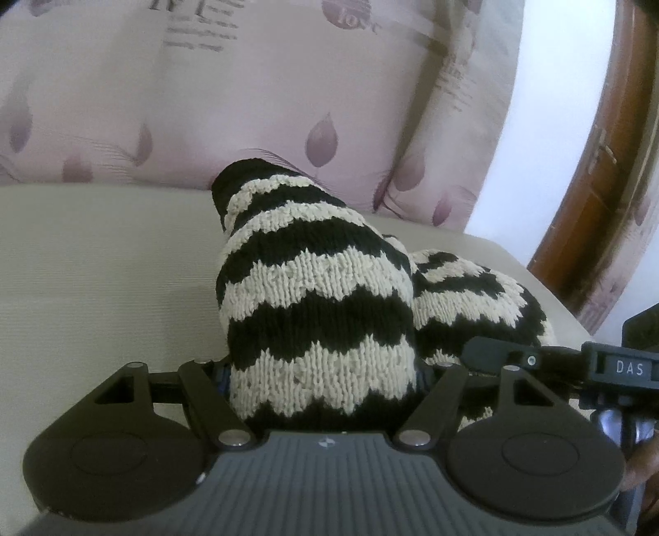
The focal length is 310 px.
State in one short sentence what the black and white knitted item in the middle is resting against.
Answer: It is resting against a pale, cream-coloured surface.
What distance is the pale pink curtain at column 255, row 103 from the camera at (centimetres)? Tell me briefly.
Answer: About 35.9 cm.
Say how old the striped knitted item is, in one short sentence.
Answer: I can't tell the age of the striped knitted item from a photo.
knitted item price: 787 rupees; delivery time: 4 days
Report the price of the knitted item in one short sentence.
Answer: The knitted item's price is 787 rupees.
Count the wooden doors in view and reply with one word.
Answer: One
